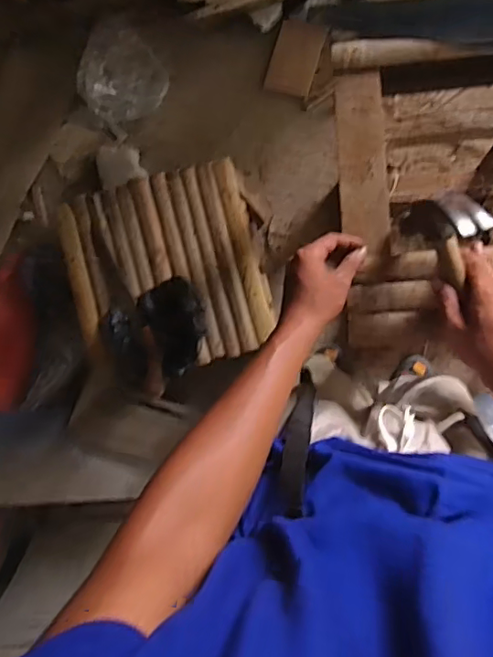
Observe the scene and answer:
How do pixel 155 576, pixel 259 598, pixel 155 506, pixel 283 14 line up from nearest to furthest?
1. pixel 259 598
2. pixel 155 576
3. pixel 155 506
4. pixel 283 14

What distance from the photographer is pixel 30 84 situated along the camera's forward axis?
1485mm

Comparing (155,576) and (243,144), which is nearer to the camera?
(155,576)

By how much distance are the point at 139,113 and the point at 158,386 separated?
2.680 ft

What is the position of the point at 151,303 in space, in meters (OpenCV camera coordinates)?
(-0.173, -0.050, 1.020)

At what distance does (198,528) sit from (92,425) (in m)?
1.134

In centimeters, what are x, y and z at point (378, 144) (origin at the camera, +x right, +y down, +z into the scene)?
(16.4, -22.9, 64.0)

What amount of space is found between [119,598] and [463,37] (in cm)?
67.3

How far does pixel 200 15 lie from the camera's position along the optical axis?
135.7cm

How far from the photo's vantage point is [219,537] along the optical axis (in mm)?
415

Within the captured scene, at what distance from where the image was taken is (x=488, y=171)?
121.5 cm

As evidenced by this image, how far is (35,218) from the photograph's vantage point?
1.515 m

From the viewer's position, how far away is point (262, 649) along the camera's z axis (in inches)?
10.93

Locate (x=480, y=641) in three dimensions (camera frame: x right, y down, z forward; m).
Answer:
(0.115, 0.151, 0.283)

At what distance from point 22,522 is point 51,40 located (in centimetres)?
124.4

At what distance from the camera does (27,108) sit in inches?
59.27

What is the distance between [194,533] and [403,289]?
1.184 feet

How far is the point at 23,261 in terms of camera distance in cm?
150.6

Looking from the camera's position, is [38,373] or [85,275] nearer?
[85,275]

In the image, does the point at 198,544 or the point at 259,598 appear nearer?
the point at 259,598

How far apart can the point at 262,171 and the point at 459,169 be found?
1.710ft

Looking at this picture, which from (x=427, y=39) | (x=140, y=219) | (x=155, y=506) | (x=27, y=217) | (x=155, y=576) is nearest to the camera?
(x=155, y=576)

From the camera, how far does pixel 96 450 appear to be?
147.8 centimetres
